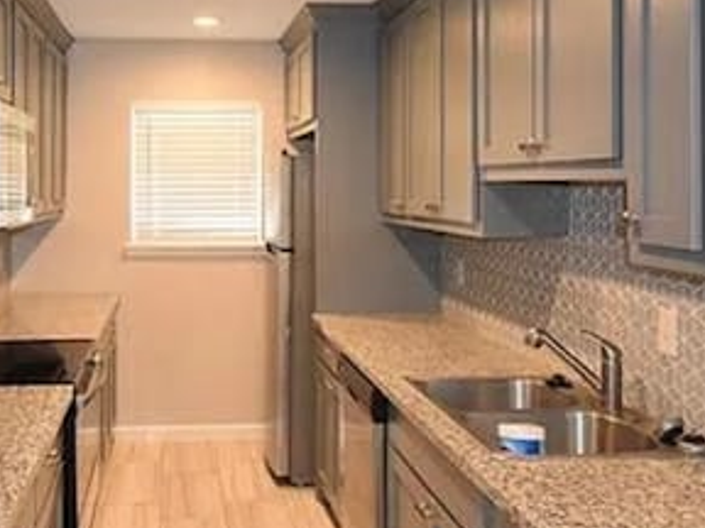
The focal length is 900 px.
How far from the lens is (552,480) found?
209cm

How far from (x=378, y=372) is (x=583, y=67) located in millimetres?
1306

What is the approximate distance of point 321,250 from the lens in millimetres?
4339

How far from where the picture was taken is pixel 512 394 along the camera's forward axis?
3153 mm

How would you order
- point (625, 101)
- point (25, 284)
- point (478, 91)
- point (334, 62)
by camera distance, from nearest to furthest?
point (625, 101)
point (478, 91)
point (334, 62)
point (25, 284)

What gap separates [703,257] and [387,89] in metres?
2.51

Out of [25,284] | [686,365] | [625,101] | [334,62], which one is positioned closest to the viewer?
[625,101]

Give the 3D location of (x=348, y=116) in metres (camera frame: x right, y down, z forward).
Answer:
(-0.02, -0.71, 4.34)

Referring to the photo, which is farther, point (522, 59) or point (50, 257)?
point (50, 257)

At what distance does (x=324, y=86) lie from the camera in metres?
4.31

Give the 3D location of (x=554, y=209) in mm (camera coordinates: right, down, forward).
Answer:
(676, -196, 3221)

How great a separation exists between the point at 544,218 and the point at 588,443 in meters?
0.76

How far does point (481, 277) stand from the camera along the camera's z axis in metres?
3.97

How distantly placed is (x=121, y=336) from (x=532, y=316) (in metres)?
2.72

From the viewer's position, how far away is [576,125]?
7.73ft

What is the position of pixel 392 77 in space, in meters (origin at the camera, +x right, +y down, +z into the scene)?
(0.18, -0.86, 4.13)

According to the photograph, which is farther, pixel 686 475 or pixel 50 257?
pixel 50 257

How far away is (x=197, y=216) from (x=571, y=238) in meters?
2.75

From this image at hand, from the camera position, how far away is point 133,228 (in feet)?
17.3

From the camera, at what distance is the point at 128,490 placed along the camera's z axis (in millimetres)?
4557

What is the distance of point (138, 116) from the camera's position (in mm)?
5227

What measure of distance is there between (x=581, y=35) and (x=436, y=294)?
228 centimetres

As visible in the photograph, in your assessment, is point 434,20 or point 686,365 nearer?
point 686,365
